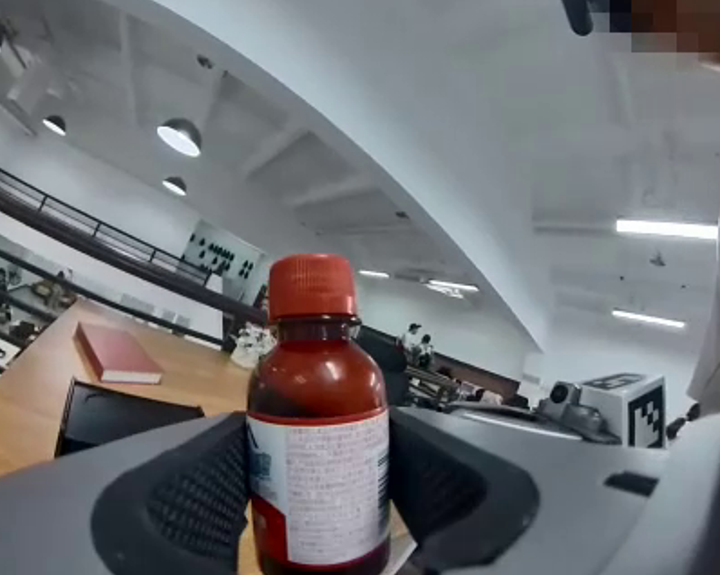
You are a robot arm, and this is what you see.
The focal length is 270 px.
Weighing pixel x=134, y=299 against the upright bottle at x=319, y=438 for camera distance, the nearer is the upright bottle at x=319, y=438.
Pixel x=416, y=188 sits 6.6 ft from the camera.
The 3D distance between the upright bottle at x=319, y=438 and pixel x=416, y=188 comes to 7.0 ft.
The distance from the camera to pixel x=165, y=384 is 2.0 ft.
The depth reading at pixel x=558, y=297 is 17.0 ft.
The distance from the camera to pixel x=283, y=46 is 3.9 ft.
